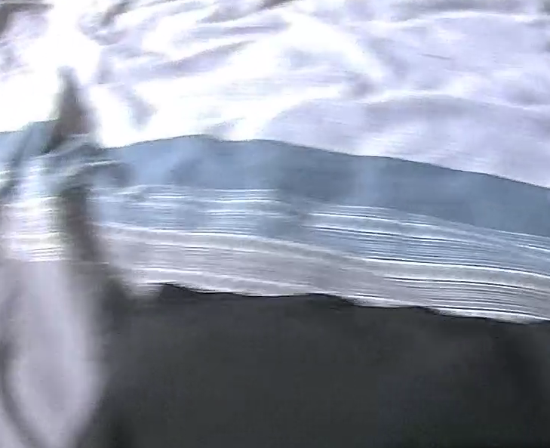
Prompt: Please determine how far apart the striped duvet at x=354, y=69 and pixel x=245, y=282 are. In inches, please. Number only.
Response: 7.4

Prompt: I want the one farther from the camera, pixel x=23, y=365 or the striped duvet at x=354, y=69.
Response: striped duvet at x=354, y=69

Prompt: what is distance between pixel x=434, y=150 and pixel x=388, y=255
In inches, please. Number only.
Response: 3.3

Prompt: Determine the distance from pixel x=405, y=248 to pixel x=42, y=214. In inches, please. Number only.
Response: 8.9

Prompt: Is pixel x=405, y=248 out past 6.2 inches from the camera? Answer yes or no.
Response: yes

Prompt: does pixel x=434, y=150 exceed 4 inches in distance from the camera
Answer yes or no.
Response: yes

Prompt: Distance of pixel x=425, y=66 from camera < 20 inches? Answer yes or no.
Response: yes

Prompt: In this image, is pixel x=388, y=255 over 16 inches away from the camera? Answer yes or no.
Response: no

